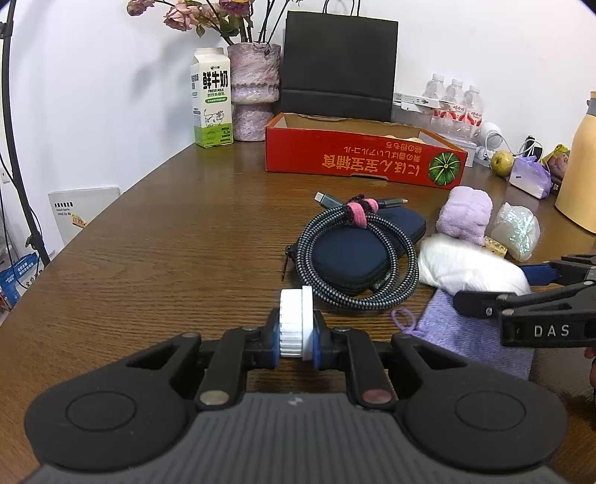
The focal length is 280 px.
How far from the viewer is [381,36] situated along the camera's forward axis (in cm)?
45.1

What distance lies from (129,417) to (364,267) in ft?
0.544

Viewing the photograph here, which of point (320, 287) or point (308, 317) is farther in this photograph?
point (320, 287)

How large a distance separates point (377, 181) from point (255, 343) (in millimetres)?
364

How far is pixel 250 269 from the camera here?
0.709ft

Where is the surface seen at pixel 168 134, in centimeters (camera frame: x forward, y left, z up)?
(69.6, 37.2, 32.8)

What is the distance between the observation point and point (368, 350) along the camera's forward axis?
8.5 centimetres

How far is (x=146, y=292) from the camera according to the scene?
0.187 meters

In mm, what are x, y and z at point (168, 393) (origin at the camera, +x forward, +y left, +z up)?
(56, 31, -36)

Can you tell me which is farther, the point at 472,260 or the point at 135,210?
the point at 135,210

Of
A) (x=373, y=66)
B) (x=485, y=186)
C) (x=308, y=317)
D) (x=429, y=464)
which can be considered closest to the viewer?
(x=429, y=464)

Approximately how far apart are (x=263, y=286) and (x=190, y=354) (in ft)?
0.399

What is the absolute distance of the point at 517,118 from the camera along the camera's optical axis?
1.959 ft

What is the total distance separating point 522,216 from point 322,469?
0.309 m

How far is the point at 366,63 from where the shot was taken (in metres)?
0.493

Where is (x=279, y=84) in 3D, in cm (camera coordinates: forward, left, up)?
(55.6, 3.8, 37.5)

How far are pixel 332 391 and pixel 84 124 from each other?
3.327 ft

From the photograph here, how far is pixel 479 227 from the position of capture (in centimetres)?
23.0

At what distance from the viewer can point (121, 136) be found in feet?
2.261

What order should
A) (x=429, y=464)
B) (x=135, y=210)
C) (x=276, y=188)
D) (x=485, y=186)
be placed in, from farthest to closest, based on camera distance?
(x=485, y=186), (x=276, y=188), (x=135, y=210), (x=429, y=464)

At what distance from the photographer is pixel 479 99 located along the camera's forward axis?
56.5cm

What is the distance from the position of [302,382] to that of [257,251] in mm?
128

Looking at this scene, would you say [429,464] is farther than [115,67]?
No
